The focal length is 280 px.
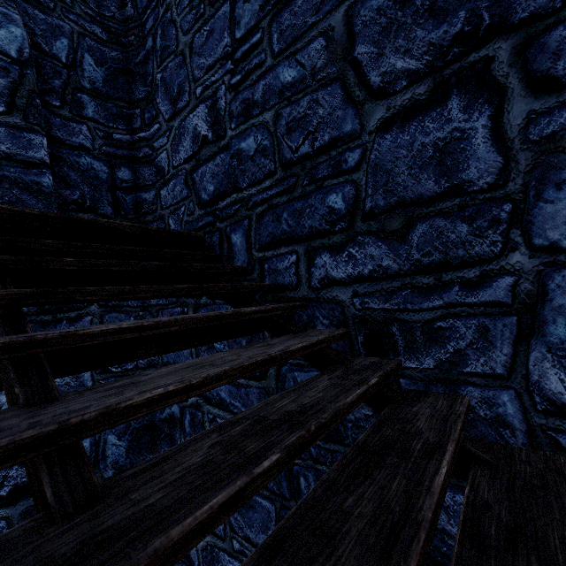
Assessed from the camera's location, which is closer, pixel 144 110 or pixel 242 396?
pixel 242 396

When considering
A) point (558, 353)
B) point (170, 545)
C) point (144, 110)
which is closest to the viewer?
point (170, 545)

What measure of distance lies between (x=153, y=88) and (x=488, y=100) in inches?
165

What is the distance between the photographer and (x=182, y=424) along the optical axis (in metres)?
3.67

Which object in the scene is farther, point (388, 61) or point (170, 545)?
point (388, 61)

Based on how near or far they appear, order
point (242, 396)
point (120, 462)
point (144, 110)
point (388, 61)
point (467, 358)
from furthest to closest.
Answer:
1. point (144, 110)
2. point (120, 462)
3. point (242, 396)
4. point (388, 61)
5. point (467, 358)

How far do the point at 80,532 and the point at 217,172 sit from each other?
10.2 feet

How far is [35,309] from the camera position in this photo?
3.20 m

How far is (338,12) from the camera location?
2207mm

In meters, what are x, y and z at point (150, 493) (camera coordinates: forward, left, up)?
(0.69, 0.32, -0.52)

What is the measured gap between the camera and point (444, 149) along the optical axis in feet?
5.82

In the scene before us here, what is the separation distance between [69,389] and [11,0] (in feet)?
14.9

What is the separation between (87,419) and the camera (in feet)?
2.45

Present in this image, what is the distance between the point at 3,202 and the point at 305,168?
310 cm

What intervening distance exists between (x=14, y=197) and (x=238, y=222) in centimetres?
236

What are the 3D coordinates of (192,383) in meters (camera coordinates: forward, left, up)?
(1.00, 0.32, -0.35)

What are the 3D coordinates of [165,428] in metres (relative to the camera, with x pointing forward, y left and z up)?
(3.88, 1.60, -1.99)

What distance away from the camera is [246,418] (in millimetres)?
1082

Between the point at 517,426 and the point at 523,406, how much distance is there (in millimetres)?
124

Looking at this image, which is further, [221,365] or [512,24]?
[512,24]

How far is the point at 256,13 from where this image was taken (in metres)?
2.74

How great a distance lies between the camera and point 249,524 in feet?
9.59

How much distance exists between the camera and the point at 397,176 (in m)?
1.95
